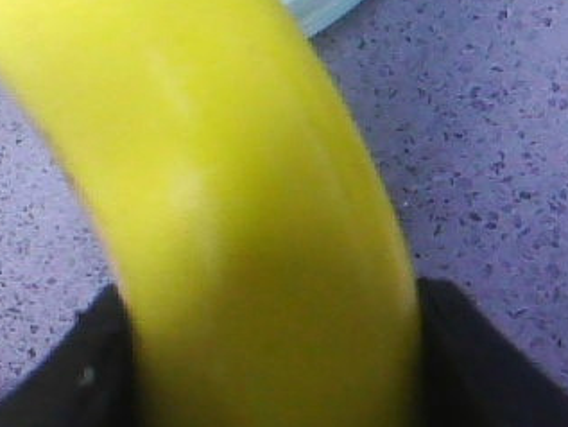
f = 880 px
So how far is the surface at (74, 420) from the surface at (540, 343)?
Close to 17.3 centimeters.
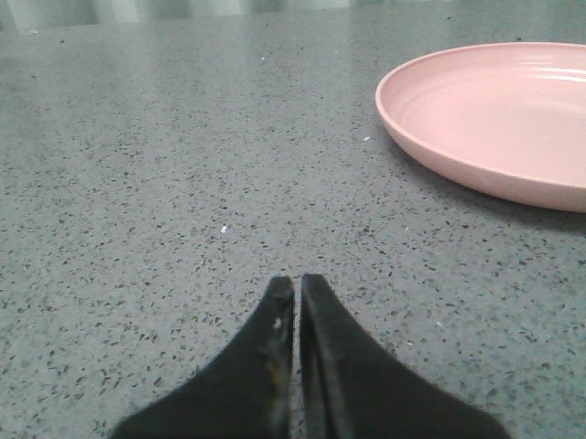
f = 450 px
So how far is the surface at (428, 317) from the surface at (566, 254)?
Close to 7.1 centimeters.
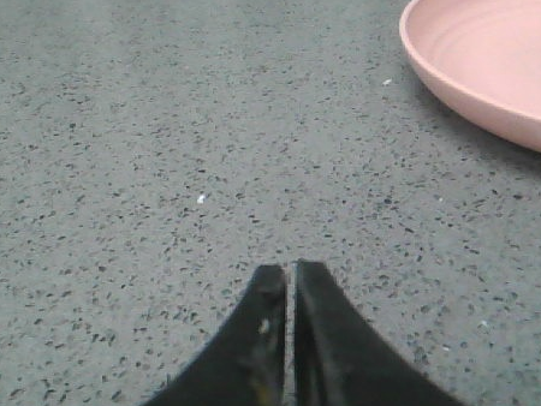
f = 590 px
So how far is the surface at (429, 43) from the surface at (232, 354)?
Close to 24.3 centimeters.
